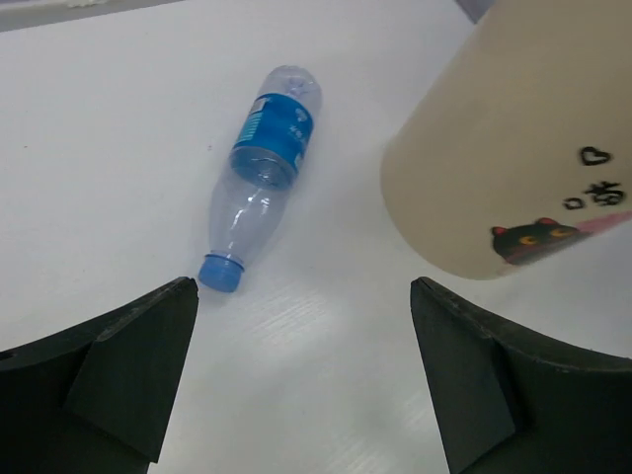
**Question:** Can you estimate how wide the bottle at 251,193 actually is, in mm? A rough figure will do.
**Answer:** 57

**Question:** Tell me the distance from the camera to the bottle at 251,193. Report lengths in mm. A rough figure will do.
**Answer:** 317

